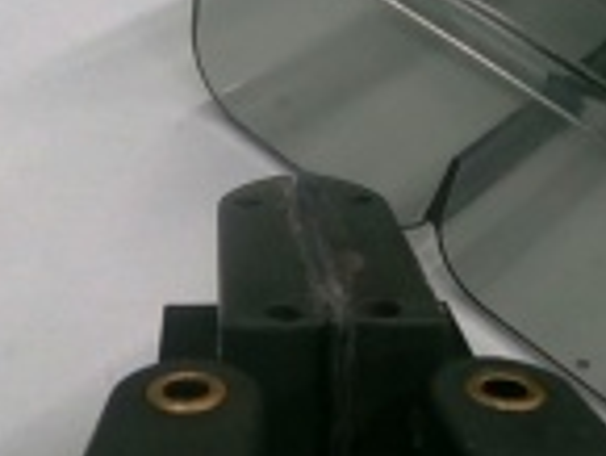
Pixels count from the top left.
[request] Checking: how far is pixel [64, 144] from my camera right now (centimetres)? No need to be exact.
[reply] 17 centimetres
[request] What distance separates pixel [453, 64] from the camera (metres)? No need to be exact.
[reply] 0.14 metres
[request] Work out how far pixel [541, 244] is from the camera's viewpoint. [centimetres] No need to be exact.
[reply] 14 centimetres
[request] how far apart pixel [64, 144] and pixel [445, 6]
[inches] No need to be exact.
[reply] 3 inches
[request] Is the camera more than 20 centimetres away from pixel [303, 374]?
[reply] nope
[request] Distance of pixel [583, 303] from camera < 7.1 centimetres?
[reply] nope
